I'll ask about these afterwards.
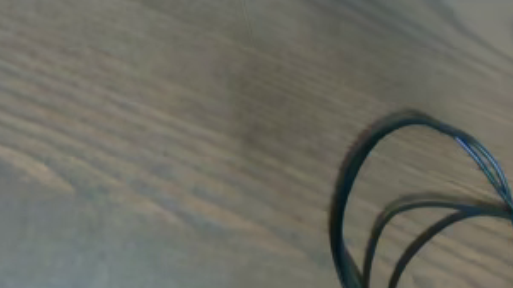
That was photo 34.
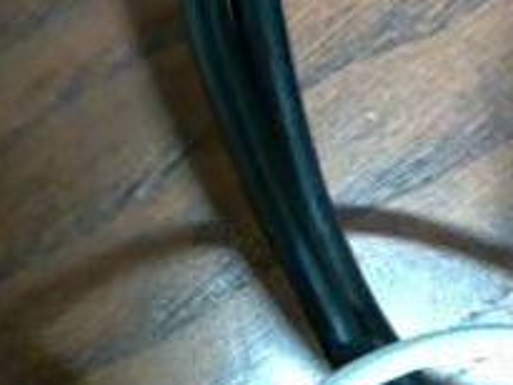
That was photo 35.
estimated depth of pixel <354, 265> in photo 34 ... 39 centimeters
